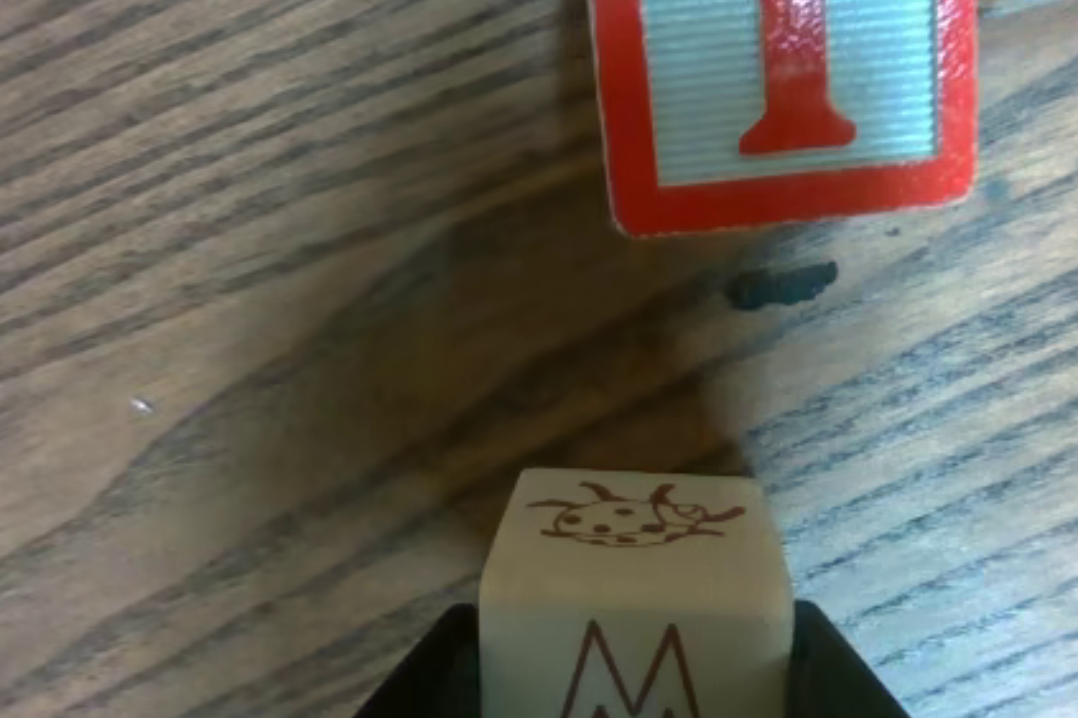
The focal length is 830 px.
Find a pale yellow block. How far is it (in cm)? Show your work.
Location: (635, 584)
Edges: (482, 641), (791, 641)
Size in pixels = 791 − 482 = 309 px
Physical size ≈ 3.0 cm
Depth = focal length × physical size / size in pixels = 830 × 3.0 / 309 = 8.1 cm
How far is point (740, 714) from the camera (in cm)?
8.1
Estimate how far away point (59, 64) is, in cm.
9.6
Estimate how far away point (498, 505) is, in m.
0.108
